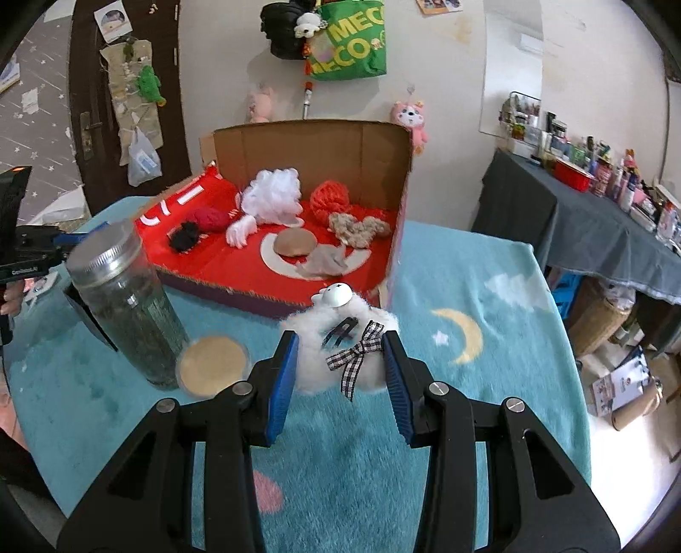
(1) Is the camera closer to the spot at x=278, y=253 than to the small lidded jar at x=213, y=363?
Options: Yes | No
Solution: No
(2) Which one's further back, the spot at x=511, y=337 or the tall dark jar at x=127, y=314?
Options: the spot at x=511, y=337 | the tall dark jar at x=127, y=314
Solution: the spot at x=511, y=337
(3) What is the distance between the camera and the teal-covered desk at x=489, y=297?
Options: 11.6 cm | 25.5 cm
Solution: 25.5 cm
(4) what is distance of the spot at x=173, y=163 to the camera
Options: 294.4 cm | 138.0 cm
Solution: 138.0 cm
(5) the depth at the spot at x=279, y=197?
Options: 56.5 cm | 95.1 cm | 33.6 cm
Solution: 33.6 cm
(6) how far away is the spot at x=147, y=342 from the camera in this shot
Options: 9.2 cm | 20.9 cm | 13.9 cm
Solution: 13.9 cm
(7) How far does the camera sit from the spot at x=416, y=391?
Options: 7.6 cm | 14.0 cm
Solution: 7.6 cm
